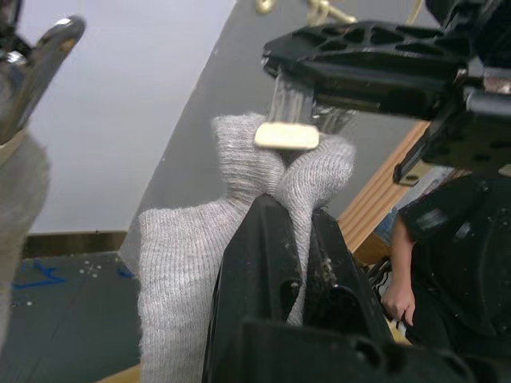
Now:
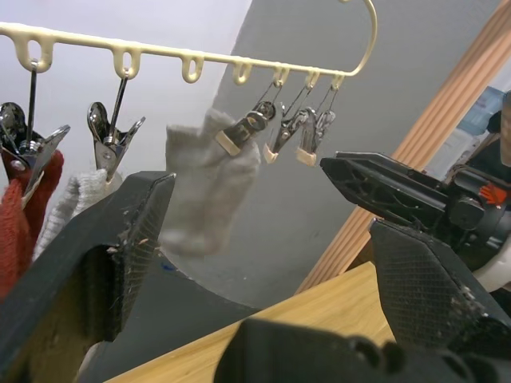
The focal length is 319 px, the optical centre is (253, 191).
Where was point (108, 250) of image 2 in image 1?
on the gripper
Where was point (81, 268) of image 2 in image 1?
on the gripper
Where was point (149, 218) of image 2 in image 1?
on the gripper
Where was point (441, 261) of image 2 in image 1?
on the gripper
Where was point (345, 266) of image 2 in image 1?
hidden
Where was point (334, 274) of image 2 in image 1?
hidden
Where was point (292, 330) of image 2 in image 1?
on the gripper
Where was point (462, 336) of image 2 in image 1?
on the gripper
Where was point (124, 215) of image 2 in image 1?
on the gripper
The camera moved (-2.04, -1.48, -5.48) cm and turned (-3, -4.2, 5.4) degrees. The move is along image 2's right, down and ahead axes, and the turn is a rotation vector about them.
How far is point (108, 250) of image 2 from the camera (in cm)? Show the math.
Match in image 1: it moves with the camera, so can't triangulate
Estimated depth ≈ 6.0 cm
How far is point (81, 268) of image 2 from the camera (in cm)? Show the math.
Match in image 1: it moves with the camera, so can't triangulate
Estimated depth ≈ 5.7 cm
